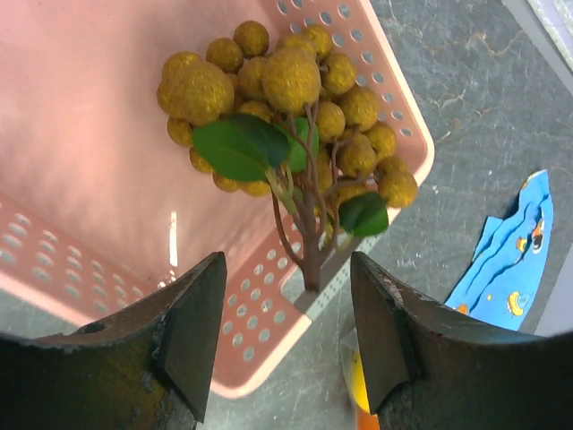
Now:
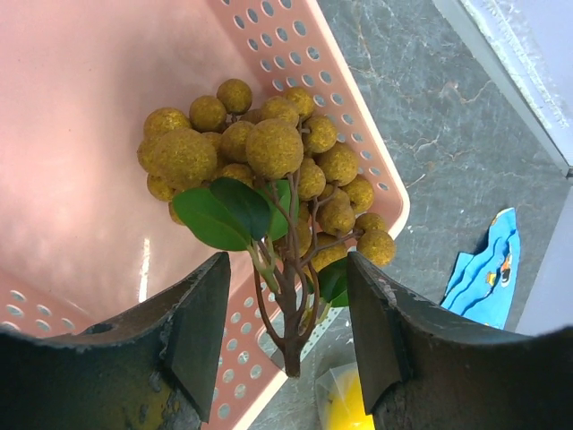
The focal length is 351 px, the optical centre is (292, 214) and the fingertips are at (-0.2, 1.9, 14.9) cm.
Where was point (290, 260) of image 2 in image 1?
[309, 186]
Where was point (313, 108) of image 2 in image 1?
[331, 47]
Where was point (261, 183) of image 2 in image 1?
[279, 118]
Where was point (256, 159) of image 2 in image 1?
[273, 89]
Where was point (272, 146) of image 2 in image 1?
[288, 73]
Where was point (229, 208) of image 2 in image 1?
[246, 136]
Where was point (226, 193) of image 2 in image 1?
[244, 124]
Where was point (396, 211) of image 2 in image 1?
[419, 158]
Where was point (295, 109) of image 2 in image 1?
[312, 45]
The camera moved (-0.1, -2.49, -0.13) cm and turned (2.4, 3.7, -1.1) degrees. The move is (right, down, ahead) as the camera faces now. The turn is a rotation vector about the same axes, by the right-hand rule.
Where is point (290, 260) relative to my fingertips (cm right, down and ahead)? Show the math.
Match in image 1: (309, 186)
Lens distortion: small
Without the rotation = (309, 186) rotated by (-2.4, -3.7, 1.1) degrees = (287, 201)
Disparity in y = 201 - 260 = -59 px
Pixels from centre = 201 - 214 = -13 px
Depth = (focal length · move down - pixels from centre · move ahead) / disparity = (351 · (-2.49) - (-13) · (-0.13)) / (-59) = (-873.99 - 1.69) / (-59) = -875.68 / (-59) = 14.8 cm
Right of the camera = (x - centre x) · depth / focal length = (290 - 292) · 14.8 / 351 = -0.1 cm
Down from the camera = (y - centre y) · depth / focal length = (260 - 214) · 14.8 / 351 = 1.9 cm
Offset = (right, down, depth) - fingertips = (-0.1, 1.9, 14.8) - (-0.2, 1.9, 14.9) = (0.1, 0.0, -0.1) cm
If I closed now, would that point be between the fingertips? yes
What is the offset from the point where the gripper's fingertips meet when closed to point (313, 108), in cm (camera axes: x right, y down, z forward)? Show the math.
Match in image 1: (331, 47)
Lens distortion: small
Without the rotation = (331, 47) rotated by (-2.4, -3.7, 1.1) degrees = (311, 66)
Disparity in y = 66 - 108 = -42 px
Pixels from centre = 66 - 214 = -148 px
Depth = (focal length · move down - pixels from centre · move ahead) / disparity = (351 · (-2.49) - (-148) · (-0.13)) / (-42) = (-873.99 - 19.24) / (-42) = -893.23 / (-42) = 21.3 cm
Right of the camera = (x - centre x) · depth / focal length = (313 - 292) · 21.3 / 351 = 1.3 cm
Down from the camera = (y - centre y) · depth / focal length = (108 - 214) · 21.3 / 351 = -6.4 cm
Offset = (right, down, depth) - fingertips = (1.3, -6.4, 21.3) - (-0.2, 1.9, 14.9) = (1.5, -8.3, 6.4) cm
If I closed now, would that point be between the fingertips? no
